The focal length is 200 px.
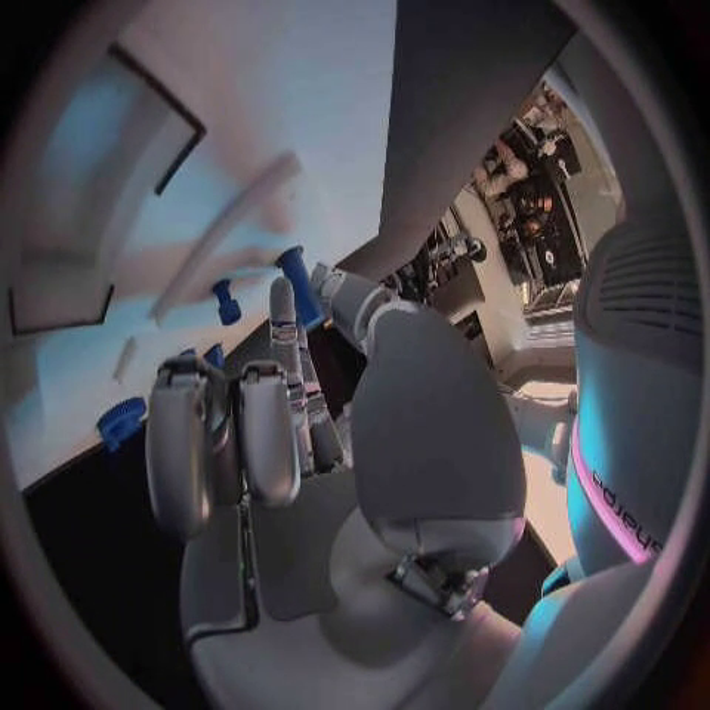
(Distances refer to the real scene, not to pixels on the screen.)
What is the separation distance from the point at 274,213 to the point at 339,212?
0.191 feet

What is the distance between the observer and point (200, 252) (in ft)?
0.240

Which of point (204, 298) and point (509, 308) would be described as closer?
point (204, 298)

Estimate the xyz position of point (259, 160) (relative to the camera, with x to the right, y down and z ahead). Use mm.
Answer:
(-36, -61, 60)

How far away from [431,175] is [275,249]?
16.0 centimetres

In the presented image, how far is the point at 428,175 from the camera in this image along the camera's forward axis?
0.155 meters

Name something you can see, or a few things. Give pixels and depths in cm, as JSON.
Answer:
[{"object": "blue peg", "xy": [301, 283], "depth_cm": 12.4}]

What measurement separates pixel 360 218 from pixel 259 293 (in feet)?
0.339

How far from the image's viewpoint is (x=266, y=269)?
13.3 centimetres

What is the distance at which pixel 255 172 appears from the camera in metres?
0.063

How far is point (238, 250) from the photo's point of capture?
0.307 ft

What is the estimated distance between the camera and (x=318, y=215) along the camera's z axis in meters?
0.121

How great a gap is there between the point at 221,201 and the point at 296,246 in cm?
7.4

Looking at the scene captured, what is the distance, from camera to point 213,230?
70mm

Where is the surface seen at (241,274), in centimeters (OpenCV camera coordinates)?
(-7.0, -4.1, 11.3)

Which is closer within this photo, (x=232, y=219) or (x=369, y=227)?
(x=232, y=219)

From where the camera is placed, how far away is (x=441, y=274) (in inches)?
53.05

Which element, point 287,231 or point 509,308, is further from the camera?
point 509,308
